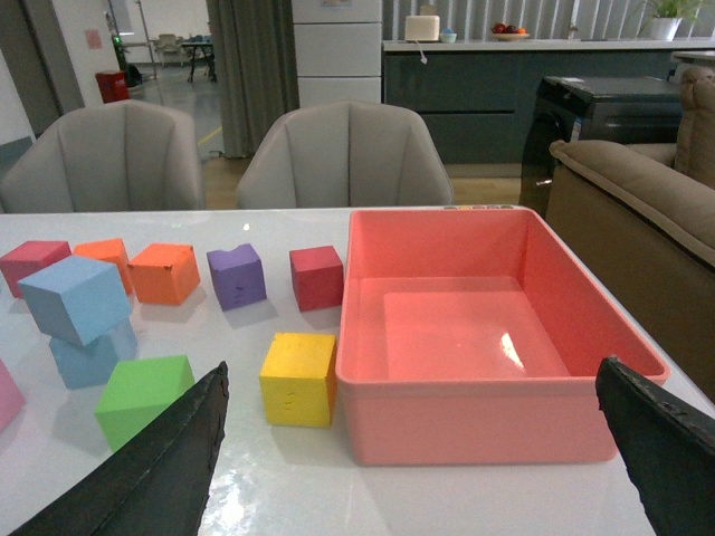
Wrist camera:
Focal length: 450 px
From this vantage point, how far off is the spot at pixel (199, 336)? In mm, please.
About 539mm.

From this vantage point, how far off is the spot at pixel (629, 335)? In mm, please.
About 366mm.

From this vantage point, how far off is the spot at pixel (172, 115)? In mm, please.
About 1035mm.

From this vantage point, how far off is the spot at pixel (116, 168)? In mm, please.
About 1070mm.

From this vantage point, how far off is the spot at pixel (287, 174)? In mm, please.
About 1070mm.

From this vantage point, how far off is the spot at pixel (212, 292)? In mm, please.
About 626mm.

